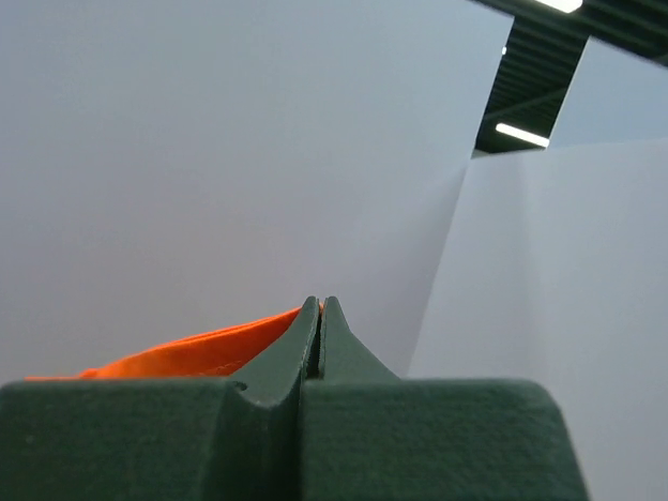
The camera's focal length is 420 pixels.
From the viewpoint of this photo, the surface at (570,288) is 0.49m away.
The surface at (634,99) has a depth from the camera of 0.76m.
The camera depth at the surface at (255,175) is 0.77m.
Measured from the camera, the surface at (104,162) is 0.73m away.
Taking depth into account, the surface at (255,175) and the surface at (481,269) are 0.43m apart.
